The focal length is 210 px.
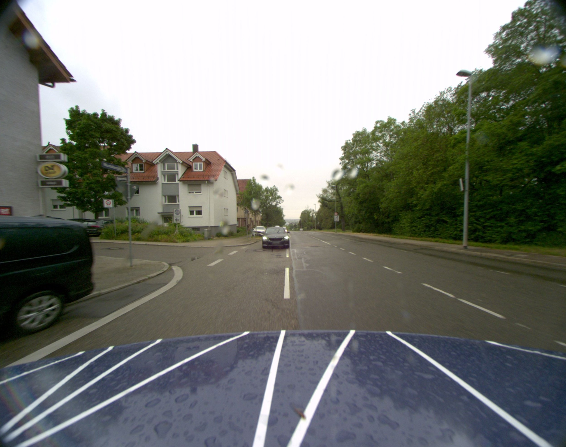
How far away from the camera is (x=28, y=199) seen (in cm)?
805

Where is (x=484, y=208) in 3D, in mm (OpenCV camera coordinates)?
(13502, -990, 13750)

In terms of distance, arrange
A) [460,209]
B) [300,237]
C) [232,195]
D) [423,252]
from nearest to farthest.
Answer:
[423,252] → [460,209] → [300,237] → [232,195]

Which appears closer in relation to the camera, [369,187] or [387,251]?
[387,251]

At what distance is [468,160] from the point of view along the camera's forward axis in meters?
12.0

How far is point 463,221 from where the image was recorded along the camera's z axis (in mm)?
15052

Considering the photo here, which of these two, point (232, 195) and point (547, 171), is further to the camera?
point (232, 195)

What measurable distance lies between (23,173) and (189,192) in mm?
17239

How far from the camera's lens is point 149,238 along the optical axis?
54.7 ft

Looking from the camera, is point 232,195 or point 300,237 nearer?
point 300,237

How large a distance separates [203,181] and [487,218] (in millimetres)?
25976

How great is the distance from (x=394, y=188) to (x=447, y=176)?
7.48m

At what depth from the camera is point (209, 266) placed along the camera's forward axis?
8731 millimetres

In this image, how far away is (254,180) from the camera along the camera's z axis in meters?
27.0

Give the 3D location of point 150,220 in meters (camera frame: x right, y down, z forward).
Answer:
(-16.04, -0.34, 24.95)

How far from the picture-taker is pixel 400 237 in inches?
756

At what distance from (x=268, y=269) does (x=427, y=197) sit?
54.9 ft

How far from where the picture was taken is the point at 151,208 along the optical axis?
81.7 feet

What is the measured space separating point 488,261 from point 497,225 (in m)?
8.32

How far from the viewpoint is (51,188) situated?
27.2ft

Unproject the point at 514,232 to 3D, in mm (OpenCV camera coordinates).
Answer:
(13887, 575, 12292)

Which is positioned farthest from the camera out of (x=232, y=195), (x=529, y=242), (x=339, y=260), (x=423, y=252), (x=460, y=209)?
(x=232, y=195)

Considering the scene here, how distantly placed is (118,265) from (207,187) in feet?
56.4
